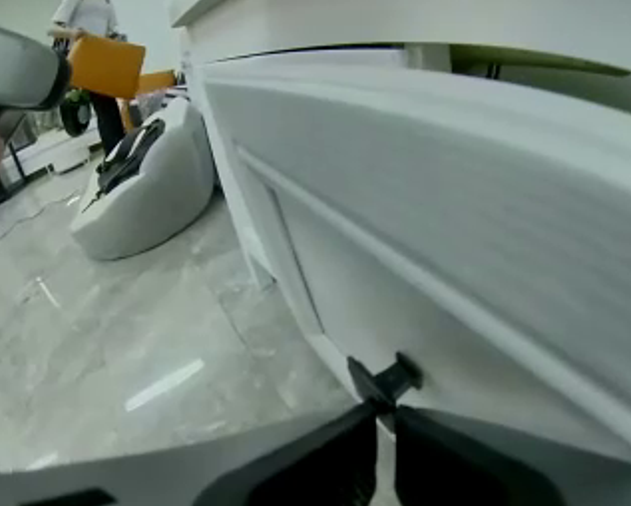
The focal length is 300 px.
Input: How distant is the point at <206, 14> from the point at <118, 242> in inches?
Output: Around 45.0 inches.
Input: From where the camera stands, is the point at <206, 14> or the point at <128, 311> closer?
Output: The point at <206, 14> is closer to the camera.
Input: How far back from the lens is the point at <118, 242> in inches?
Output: Looks like 51.9 inches.
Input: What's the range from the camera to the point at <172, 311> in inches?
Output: Estimated at 41.5 inches.
